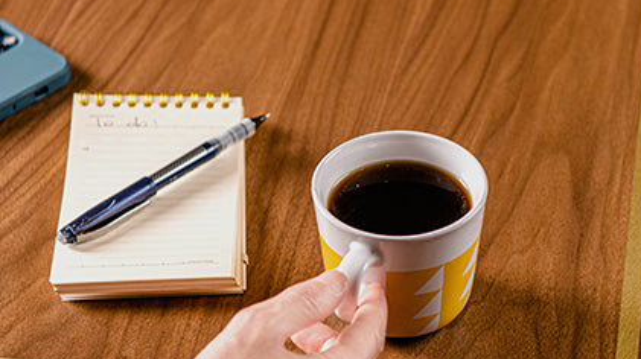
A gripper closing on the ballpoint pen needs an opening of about 0.4 in.
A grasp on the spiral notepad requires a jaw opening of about 3.9 in.
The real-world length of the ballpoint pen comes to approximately 5.3 in.
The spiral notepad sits 39.8 in from the camera.
